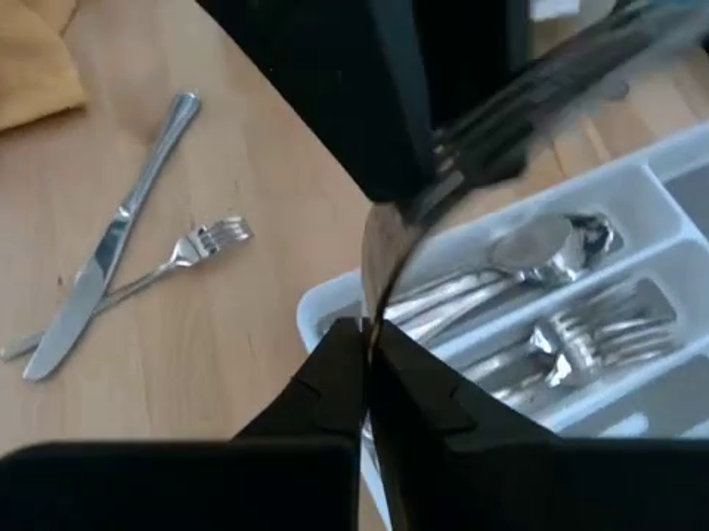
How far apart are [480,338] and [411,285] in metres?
0.053

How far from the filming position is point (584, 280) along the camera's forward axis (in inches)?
12.26

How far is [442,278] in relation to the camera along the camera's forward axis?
1.037 ft

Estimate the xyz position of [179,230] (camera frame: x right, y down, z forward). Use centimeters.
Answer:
(-12.1, -2.4, 32.3)

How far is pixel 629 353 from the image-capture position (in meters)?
0.310

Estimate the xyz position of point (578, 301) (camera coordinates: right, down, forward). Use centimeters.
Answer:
(13.8, 2.2, 30.8)

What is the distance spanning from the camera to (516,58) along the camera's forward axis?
9.9 centimetres

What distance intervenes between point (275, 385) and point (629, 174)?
0.914 ft

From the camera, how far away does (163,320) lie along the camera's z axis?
298 mm

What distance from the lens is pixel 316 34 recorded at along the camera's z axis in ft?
0.242

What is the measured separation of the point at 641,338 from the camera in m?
0.316

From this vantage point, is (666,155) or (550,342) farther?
(666,155)

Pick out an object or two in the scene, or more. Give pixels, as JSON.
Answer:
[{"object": "fork", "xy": [395, 235]}]

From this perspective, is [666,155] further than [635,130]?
No

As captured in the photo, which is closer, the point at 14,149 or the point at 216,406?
the point at 216,406

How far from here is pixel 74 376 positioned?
27.7 centimetres

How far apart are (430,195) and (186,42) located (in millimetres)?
381

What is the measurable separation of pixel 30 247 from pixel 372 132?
31.2 cm
